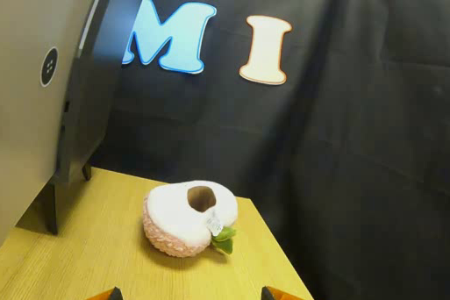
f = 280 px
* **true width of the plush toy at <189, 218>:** 16.7 cm
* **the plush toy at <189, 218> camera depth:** 43.9 cm
